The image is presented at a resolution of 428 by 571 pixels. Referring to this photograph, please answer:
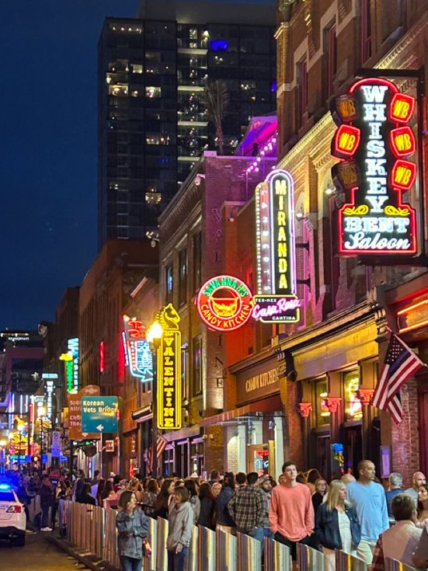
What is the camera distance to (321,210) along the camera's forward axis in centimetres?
2957

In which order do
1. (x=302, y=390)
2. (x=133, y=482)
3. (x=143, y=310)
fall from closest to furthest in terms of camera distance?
1. (x=133, y=482)
2. (x=302, y=390)
3. (x=143, y=310)

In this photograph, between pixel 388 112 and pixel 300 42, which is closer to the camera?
pixel 388 112

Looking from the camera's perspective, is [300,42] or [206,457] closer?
[300,42]

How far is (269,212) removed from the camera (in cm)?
3004

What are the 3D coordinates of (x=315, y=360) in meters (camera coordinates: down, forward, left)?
(1.92, 29.65, -2.59)

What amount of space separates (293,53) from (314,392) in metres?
9.76

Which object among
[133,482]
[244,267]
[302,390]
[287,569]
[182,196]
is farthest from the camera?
[182,196]

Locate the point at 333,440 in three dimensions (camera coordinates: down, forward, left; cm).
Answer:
(374, 2813, -289)

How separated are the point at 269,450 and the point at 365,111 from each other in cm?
1483

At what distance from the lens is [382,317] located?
2389cm

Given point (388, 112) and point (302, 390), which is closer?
point (388, 112)

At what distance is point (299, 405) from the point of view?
3123 centimetres

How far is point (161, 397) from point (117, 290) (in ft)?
81.2

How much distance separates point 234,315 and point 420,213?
14092 millimetres

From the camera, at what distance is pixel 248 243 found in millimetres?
38607

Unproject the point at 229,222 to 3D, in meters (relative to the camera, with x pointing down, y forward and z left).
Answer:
(-2.21, 40.93, -0.54)

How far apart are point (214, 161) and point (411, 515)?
32.7 metres

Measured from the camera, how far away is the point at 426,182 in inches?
883

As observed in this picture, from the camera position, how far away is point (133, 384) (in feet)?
205

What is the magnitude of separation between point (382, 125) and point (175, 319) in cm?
2435

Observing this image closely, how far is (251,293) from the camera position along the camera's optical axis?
37.1 m

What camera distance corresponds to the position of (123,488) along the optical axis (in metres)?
28.5
